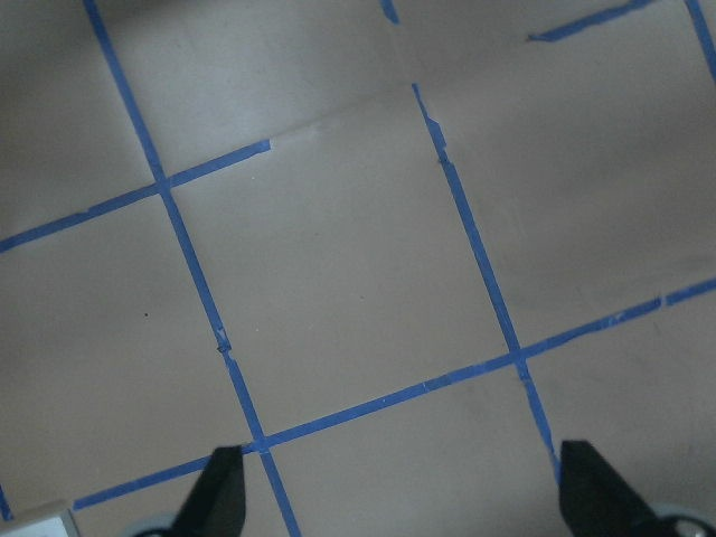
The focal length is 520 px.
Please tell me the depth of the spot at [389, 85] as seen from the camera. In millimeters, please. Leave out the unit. 446
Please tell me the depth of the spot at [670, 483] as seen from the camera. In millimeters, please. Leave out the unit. 450
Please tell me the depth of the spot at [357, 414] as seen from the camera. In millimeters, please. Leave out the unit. 460
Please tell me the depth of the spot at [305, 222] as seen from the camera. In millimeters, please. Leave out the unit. 454
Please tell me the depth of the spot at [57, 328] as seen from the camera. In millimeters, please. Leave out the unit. 468
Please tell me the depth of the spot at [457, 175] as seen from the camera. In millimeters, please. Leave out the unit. 446
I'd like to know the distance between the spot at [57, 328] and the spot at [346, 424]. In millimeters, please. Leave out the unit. 276
